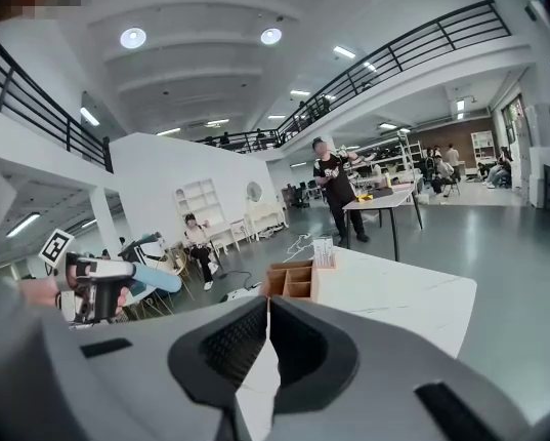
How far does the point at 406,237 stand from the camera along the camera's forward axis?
1.91m

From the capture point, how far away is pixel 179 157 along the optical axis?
330.7cm

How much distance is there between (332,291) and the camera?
20.51 inches

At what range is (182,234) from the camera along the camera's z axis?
334.3cm

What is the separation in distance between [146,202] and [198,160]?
160.1 centimetres

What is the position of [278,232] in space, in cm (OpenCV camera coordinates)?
(8.3, 31.6, 414.0)

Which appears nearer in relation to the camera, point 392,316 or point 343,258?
point 392,316

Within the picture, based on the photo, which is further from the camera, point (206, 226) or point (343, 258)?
point (206, 226)

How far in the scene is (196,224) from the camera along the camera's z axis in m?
2.64

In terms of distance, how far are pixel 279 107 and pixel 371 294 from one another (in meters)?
7.60

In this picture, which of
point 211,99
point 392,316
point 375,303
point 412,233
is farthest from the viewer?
point 211,99

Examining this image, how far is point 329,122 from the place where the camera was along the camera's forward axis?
12.724ft

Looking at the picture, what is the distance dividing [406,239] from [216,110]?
7947 mm

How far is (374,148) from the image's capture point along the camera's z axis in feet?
11.41

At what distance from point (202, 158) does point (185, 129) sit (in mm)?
4194

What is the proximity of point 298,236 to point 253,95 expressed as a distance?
20.228ft

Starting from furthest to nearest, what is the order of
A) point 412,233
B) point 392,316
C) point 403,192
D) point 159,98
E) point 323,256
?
point 159,98
point 412,233
point 403,192
point 323,256
point 392,316

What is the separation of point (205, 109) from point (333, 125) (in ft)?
17.80

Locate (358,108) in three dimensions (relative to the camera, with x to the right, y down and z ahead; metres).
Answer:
(2.042, -2.722, 3.022)

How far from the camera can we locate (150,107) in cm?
402.7

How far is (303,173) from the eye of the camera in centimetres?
598.8

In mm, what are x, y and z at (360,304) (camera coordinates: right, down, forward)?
(270, 264, 420)

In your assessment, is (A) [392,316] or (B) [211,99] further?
(B) [211,99]
